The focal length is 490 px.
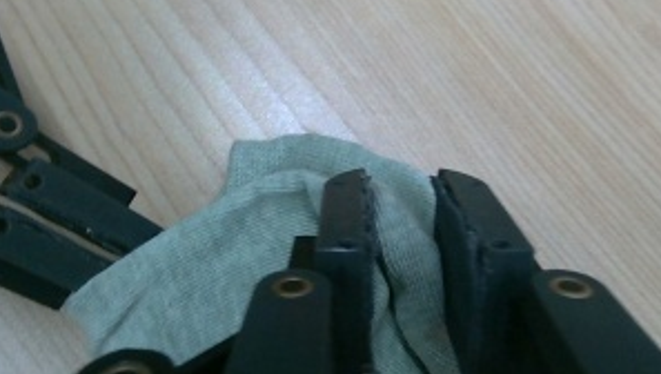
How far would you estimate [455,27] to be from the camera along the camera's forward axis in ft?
0.524

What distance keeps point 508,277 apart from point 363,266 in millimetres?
22

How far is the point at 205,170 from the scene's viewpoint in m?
0.146

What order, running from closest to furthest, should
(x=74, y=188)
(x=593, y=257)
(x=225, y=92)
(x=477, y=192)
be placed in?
(x=477, y=192)
(x=74, y=188)
(x=593, y=257)
(x=225, y=92)

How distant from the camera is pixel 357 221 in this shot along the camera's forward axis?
0.079 metres

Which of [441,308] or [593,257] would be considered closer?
[441,308]

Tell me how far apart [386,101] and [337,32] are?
0.100 ft

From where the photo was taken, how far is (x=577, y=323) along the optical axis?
5.8cm

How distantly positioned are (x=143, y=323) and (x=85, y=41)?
0.357ft

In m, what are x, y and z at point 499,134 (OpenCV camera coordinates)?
(0.052, -0.016, 0.146)

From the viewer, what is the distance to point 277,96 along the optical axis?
15.3cm

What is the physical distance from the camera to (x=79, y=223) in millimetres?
113

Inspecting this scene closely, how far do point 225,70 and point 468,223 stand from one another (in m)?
0.105

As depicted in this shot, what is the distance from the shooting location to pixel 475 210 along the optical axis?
0.083m

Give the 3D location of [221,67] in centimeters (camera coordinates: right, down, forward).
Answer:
(-3.5, -3.8, 15.7)

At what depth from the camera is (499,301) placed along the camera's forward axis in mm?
71

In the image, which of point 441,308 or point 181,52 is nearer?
point 441,308

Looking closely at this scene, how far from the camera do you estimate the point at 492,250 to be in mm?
71

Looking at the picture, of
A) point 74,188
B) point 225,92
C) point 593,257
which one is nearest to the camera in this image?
point 74,188

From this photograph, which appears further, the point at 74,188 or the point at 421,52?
the point at 421,52

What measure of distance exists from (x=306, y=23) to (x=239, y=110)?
1.51 inches

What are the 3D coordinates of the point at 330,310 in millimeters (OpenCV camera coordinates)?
(0, 16, 62)

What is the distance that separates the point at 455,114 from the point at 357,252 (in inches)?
3.61
